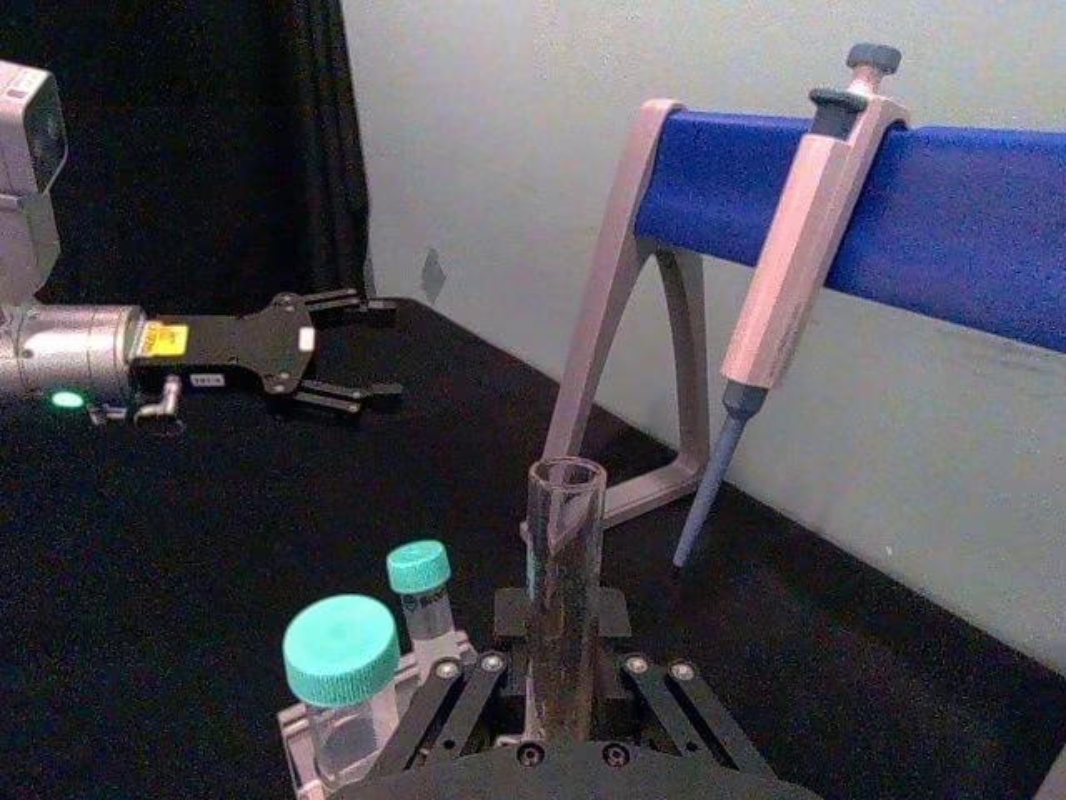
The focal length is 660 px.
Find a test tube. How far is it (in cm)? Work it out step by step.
Pixel: (563, 549)
Edge pixels: (530, 598), (598, 599)
Size in the image = √((598 - 530)² + (599 - 598)²) = 68 px
Physical size ≈ 1.5 cm
Distance from the camera = focal length × physical size / size in the image = 660 × 1.5 / 68 = 14.6 cm
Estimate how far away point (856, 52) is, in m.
0.243
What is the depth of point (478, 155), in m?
0.706
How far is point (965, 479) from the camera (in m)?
0.370
